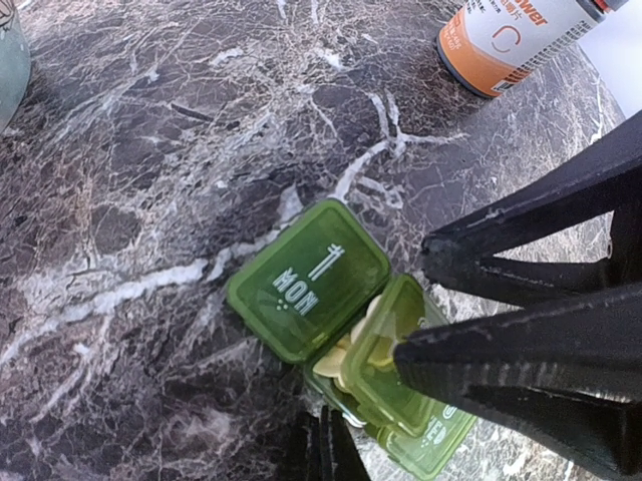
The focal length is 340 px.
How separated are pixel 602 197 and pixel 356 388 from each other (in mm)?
76

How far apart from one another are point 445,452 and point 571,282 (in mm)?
64

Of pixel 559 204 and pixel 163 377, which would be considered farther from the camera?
pixel 163 377

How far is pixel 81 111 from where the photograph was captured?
9.9cm

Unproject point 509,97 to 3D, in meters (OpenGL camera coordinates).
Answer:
(0.127, 0.093, -0.184)

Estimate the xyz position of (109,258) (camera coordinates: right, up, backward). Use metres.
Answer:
(-0.062, -0.005, -0.094)

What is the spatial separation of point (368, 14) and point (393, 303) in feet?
0.507

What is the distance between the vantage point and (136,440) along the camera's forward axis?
8.4cm

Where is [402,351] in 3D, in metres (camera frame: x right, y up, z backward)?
(0.019, -0.022, -0.067)

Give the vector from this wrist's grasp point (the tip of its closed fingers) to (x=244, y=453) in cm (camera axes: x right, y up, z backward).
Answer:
(-2.4, -1.3, -0.1)

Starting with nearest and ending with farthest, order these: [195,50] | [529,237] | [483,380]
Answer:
[483,380] < [529,237] < [195,50]

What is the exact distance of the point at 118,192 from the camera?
3.89 inches

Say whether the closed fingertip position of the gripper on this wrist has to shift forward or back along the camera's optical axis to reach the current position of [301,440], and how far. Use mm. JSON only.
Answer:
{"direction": "back", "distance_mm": 17}

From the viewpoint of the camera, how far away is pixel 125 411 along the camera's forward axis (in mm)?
85

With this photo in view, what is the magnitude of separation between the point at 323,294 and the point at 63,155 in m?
0.098

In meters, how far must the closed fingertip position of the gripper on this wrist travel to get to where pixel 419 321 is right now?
0.042

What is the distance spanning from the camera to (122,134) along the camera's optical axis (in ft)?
0.337

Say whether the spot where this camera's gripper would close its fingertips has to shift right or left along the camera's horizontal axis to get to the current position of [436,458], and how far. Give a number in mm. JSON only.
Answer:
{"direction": "right", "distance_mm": 35}

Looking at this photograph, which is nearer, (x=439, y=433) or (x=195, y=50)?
(x=439, y=433)

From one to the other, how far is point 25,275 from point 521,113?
26.5cm

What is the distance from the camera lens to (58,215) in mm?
90

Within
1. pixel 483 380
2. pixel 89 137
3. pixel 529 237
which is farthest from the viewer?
pixel 89 137

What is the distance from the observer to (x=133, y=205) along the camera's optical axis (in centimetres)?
10.0

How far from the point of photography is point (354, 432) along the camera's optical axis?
0.351 ft

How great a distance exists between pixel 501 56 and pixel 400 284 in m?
0.133

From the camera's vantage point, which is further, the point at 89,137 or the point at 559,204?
the point at 89,137

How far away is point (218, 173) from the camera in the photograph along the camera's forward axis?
0.365 ft
